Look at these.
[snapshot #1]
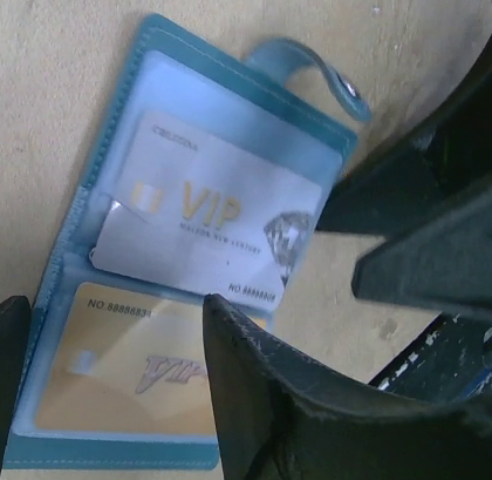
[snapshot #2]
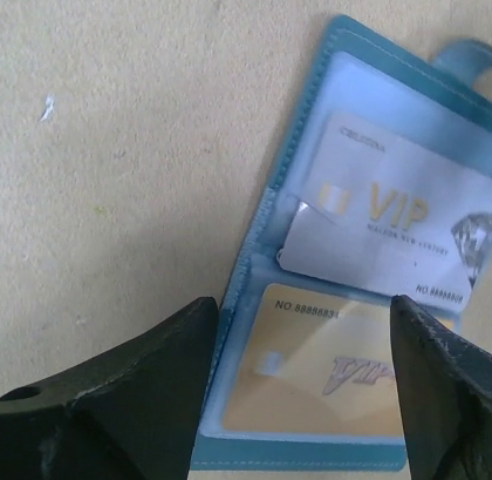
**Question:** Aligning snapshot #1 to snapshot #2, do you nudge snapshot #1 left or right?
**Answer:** right

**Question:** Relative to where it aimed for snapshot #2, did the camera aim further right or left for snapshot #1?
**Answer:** right

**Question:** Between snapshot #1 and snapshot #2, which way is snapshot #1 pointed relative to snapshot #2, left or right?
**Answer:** right

